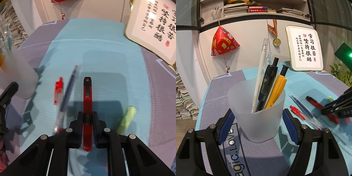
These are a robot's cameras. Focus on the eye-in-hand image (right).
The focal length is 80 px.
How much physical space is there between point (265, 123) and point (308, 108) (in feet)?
0.480

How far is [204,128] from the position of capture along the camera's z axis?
144 millimetres

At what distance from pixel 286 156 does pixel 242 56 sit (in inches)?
24.35

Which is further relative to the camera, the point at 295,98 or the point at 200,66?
the point at 200,66

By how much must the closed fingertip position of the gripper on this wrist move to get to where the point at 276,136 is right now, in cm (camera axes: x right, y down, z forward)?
(3.2, 5.7, 0.6)

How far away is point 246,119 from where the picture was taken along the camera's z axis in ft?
0.262

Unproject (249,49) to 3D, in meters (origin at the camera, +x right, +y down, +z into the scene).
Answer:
(-0.102, -0.284, 0.557)

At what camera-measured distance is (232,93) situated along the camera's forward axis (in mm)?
111

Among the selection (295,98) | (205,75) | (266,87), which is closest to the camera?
(266,87)

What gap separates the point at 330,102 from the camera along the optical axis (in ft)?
0.603

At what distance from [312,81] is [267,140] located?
268 mm

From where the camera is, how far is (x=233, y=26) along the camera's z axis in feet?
1.394

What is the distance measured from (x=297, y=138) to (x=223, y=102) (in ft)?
0.720

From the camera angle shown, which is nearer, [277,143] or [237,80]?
[277,143]

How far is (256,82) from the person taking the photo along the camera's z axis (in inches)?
3.83

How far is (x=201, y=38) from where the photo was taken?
0.386m

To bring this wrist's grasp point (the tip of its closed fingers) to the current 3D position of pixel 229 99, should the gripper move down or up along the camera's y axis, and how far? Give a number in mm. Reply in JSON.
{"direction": "up", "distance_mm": 20}

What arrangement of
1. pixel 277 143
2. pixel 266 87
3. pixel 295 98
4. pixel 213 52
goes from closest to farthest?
pixel 266 87 < pixel 277 143 < pixel 295 98 < pixel 213 52

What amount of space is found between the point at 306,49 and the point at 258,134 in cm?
40.4

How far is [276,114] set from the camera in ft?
0.296

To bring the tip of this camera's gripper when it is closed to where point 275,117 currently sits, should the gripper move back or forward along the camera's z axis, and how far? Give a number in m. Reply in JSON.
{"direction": "back", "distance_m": 0.037}

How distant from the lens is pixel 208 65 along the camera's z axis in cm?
51.4

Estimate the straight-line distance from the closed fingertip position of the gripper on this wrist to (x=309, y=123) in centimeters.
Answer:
11.5

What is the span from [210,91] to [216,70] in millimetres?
352

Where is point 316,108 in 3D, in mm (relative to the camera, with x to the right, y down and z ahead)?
(137, 52, 181)

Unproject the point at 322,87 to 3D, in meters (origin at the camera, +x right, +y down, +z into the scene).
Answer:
(0.213, -0.002, 0.248)

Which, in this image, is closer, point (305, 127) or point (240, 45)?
point (305, 127)
